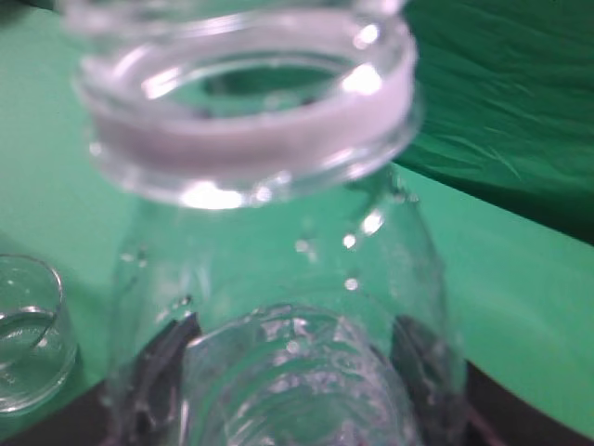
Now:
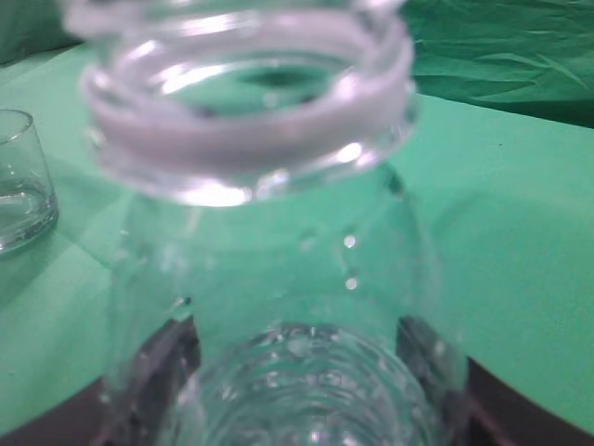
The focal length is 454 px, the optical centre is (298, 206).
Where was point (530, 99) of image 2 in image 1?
[475, 179]
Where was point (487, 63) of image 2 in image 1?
[444, 142]
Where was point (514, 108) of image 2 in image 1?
[461, 182]
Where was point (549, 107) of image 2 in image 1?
[490, 188]
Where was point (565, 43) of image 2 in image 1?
[513, 144]
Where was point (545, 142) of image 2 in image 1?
[492, 236]
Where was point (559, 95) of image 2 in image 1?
[499, 181]
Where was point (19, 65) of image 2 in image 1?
out of view
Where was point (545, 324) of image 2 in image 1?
out of view
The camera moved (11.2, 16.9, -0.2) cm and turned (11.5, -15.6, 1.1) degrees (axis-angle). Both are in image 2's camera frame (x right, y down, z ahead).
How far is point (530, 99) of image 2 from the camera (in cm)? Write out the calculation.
In image 1: (475, 179)
Lens distortion: small
Corrected for the turn = (475, 179) rotated by (-11.5, 15.6, -1.1) degrees = (642, 269)
Shift in y = 269 - 99 = 170 px
Pixels from centre = 269 - 206 = 63 px
Depth = (focal length · move down - pixels from centre · move ahead) / shift = (454 · 16.9 - 63 · (-0.2)) / 170 = (7672.6 - (-12.6)) / 170 = 7685.2 / 170 = 45.2 cm
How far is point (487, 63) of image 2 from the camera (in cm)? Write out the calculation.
In image 1: (444, 142)
Lens distortion: small
Corrected for the turn = (444, 142) rotated by (-11.5, 15.6, -1.1) degrees = (595, 227)
Shift in y = 227 - 63 = 164 px
Pixels from centre = 227 - 206 = 21 px
Depth = (focal length · move down - pixels from centre · move ahead) / shift = (454 · 16.9 - 21 · (-0.2)) / 164 = (7672.6 - (-4.2)) / 164 = 7676.8 / 164 = 46.8 cm
